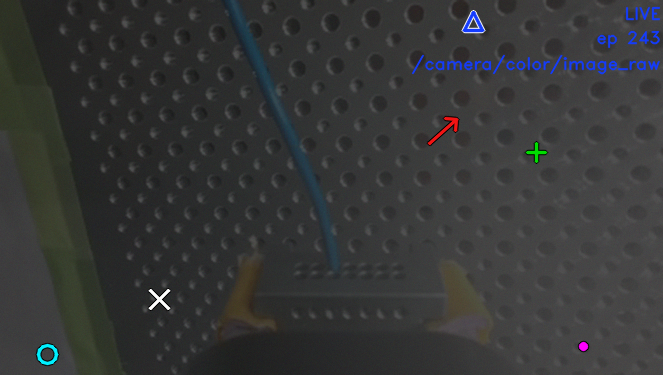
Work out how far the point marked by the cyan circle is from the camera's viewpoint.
40.6 centimeters
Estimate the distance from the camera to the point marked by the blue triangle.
23.9 centimeters
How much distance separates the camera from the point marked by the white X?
35.1 centimeters
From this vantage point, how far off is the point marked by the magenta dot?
28.8 centimeters
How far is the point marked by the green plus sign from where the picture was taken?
25.3 centimeters
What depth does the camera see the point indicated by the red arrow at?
25.7 centimeters
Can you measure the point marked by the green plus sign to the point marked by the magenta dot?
11.8 centimeters
